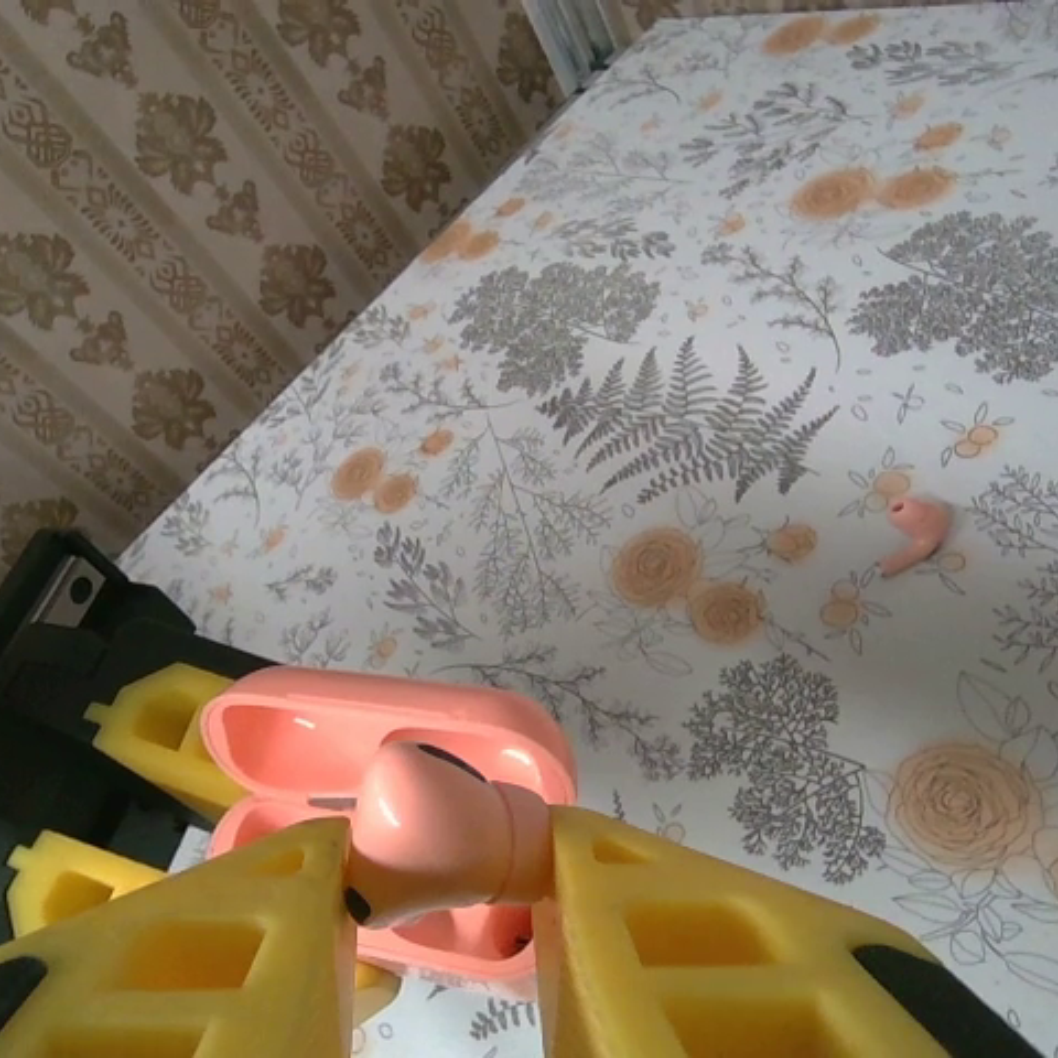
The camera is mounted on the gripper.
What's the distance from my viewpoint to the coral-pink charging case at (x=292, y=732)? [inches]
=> 5.4 inches
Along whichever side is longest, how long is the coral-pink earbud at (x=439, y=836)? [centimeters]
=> 2.0 centimeters
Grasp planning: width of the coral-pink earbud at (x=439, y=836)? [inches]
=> 0.5 inches
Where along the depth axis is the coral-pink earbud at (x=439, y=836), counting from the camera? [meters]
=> 0.079 meters
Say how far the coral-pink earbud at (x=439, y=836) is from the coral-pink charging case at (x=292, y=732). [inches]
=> 2.4 inches
